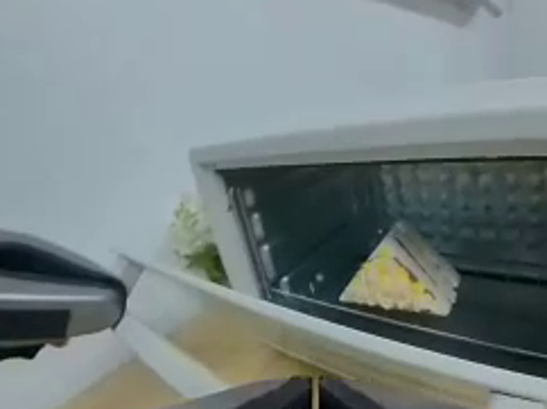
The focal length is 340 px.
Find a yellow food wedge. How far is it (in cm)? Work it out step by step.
Location: (403, 274)
Opposite edges: (366, 257), (443, 316)
Size in the image = sqrt((443 - 366)^2 + (316 - 257)^2) = 97 px
True size ≈ 8.5 cm
Distance from the camera = focal length * true size / size in the image = 340 * 8.5 / 97 = 29.8 cm
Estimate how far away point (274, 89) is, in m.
0.676
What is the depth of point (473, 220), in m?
0.445
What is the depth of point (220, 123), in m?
0.580
